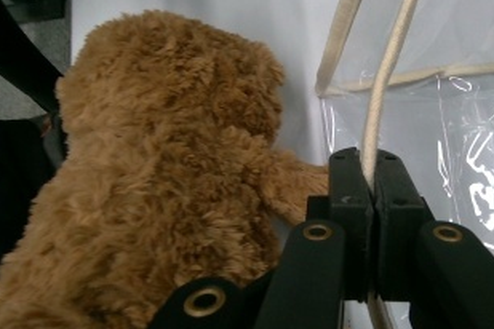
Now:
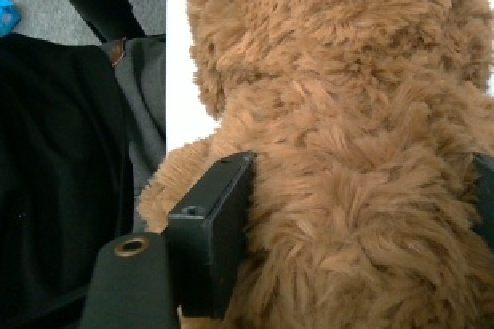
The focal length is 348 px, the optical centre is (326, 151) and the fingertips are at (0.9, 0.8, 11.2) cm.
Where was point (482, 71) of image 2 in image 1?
[252, 120]
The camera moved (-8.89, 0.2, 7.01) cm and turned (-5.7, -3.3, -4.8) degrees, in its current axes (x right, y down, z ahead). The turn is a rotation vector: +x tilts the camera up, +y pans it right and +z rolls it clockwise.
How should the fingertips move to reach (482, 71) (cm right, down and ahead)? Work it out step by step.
In image 1: (252, 120)
Lens distortion: small
With the camera's turn undone = (252, 120) rotated by (5.7, 3.3, 4.8) degrees = (276, 80)
Parallax in x = 276 − 482 = -206 px
Pixels from centre = 276 − 326 = -50 px
Depth = (focal length × move right − pixels from centre × move ahead) / parallax = (348 × (-8.89) − (-50) × 7.01) / (-206) = (-3093.72 − (-350.5)) / (-206) = -2743.22 / (-206) = 13.3 cm
Right of the camera = (x − centre x) × depth / focal length = (482 − 326) × 13.3 / 348 = 6.0 cm
Down from the camera = (y − centre y) × depth / focal length = (71 − 151) × 13.3 / 348 = -3.1 cm
From the fingertips = (right, down, depth) − fingertips = (6.0, -3.1, 13.3) − (0.9, 0.8, 11.2) = (5.1, -3.9, 2.1) cm
Would closing now pinch that exact spot? no
